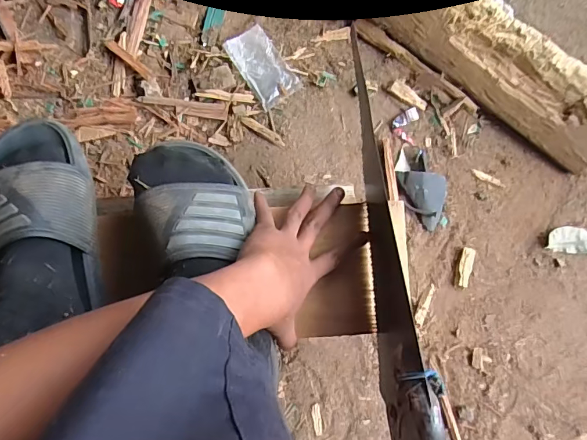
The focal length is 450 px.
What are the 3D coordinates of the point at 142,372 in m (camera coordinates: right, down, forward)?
(-0.051, 0.052, 0.148)

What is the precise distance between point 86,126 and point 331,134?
30.0 cm

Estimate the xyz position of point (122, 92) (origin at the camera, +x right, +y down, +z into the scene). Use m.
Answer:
(-0.215, -0.160, 0.544)

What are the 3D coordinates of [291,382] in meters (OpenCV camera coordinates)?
(-0.003, 0.183, 0.503)

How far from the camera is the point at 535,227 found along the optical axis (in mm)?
558

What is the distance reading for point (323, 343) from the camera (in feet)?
1.683

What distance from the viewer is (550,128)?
0.551 meters

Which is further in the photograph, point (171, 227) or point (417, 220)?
point (417, 220)

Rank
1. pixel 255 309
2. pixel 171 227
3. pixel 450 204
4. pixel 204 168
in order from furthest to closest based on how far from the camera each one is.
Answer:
pixel 450 204, pixel 204 168, pixel 171 227, pixel 255 309

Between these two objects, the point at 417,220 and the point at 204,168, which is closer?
the point at 204,168

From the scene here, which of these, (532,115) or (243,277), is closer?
(243,277)

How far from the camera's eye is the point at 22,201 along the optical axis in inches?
13.94

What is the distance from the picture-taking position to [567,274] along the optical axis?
0.552 metres

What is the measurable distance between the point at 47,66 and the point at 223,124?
232 millimetres

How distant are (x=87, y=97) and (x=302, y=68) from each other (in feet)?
0.893

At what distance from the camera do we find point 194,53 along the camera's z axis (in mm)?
563

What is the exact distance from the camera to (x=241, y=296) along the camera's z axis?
284 millimetres

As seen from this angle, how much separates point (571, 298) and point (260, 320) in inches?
16.89

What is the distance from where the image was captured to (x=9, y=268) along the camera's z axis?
323 millimetres

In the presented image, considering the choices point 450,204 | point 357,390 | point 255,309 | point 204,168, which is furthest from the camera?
point 450,204

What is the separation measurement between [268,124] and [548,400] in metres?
0.452

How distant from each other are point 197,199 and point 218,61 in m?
0.250

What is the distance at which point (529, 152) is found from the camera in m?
0.576
